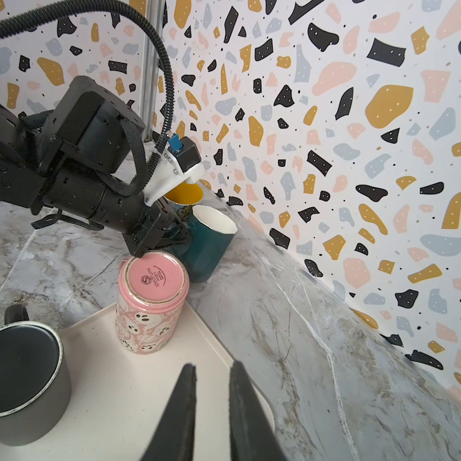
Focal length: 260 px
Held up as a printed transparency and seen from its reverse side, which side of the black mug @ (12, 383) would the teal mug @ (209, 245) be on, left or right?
Left
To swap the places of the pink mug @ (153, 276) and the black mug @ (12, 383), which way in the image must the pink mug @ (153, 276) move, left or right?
Left
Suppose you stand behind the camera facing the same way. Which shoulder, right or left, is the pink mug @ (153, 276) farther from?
Right
